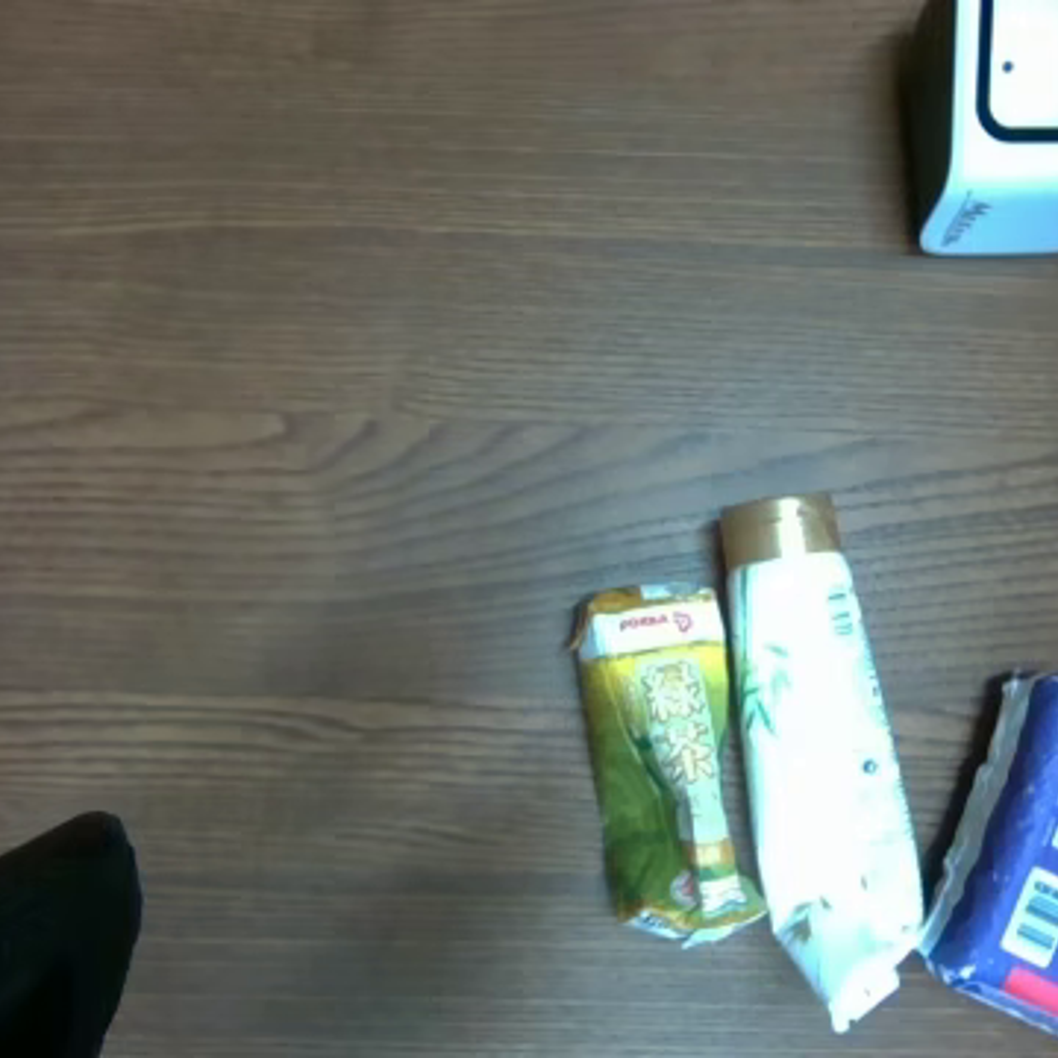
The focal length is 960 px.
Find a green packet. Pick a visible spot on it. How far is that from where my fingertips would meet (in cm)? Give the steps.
Where the fingertips would meet: pixel (612, 869), depth ≈ 9.5 cm
Green packet: pixel (653, 645), depth ≈ 37.1 cm
Ahead = object depth - fingertip depth = 37.1 - 9.5 = 27.6 cm
Right of the fingertips ≈ 1.3 cm
Down from the fingertips ≈ 1.0 cm
Distance = sqrt(ahead^2 + right^2 + down^2) = sqrt(27.6^2 + 1.3^2 + 1.0^2) = 27.6 cm
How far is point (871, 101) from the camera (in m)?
0.464
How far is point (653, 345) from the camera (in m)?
0.437
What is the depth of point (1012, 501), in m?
0.439
